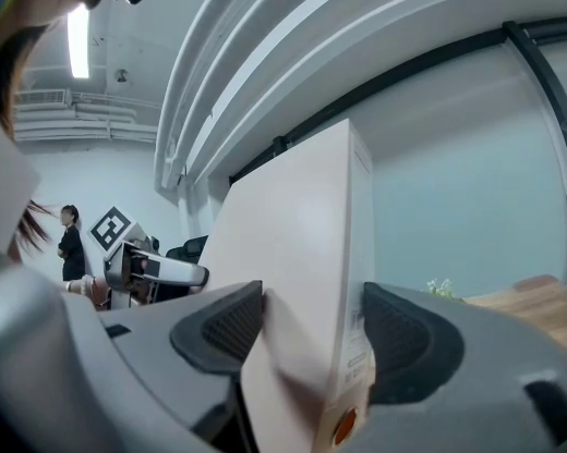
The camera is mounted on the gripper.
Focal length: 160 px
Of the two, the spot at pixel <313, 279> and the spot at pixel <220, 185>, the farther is the spot at pixel <220, 185>.
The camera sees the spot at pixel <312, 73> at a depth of 22.5 inches.
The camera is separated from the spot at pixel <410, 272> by 28.5 inches.
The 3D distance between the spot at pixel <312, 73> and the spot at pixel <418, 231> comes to 37.4 inches.
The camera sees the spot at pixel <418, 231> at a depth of 26.1 inches.
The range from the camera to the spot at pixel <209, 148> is 59.8 inches.
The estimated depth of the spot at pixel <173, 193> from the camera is 93.5 inches.
